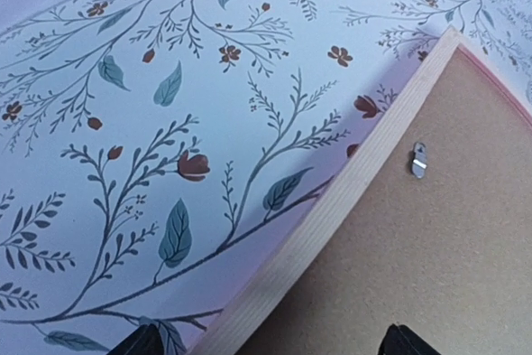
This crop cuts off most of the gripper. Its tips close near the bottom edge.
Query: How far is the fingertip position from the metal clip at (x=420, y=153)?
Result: 135 millimetres from the fingertips.
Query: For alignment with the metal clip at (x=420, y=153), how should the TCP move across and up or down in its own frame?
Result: It's 87 millimetres right and 35 millimetres up.
